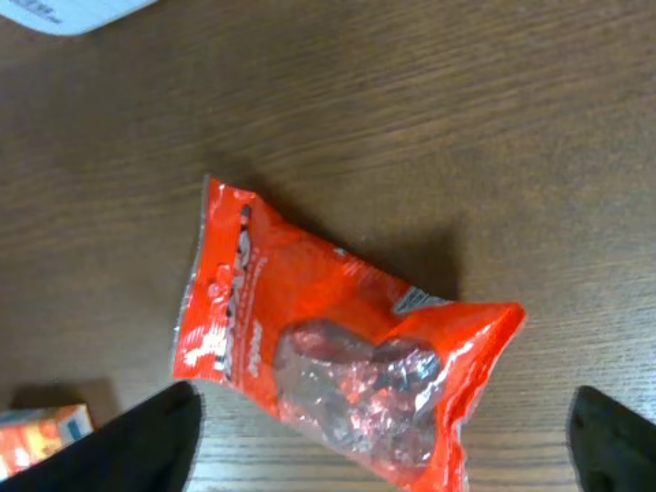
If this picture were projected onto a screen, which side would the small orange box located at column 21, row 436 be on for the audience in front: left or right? Left
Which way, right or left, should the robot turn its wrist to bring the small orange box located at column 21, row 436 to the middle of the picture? Left
